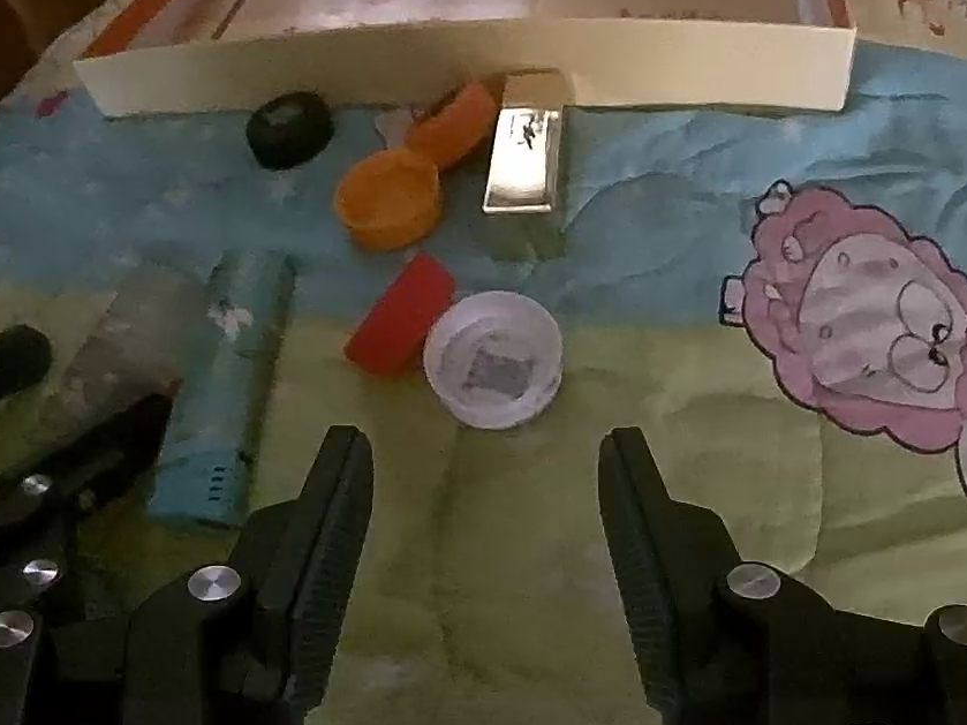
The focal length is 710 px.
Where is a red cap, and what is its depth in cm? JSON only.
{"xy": [403, 315], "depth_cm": 15.4}
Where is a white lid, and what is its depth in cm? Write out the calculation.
Location: (493, 357)
Edges: (422, 360), (563, 360)
Size in pixels = 563 - 422 = 141 px
True size ~ 3.1 cm
Depth = focal length * true size / size in pixels = 710 * 3.1 / 141 = 15.6 cm
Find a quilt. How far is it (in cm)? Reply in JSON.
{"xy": [885, 326], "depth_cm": 15.2}
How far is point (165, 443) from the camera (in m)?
0.155
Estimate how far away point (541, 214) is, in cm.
17.5
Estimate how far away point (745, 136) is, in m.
0.199
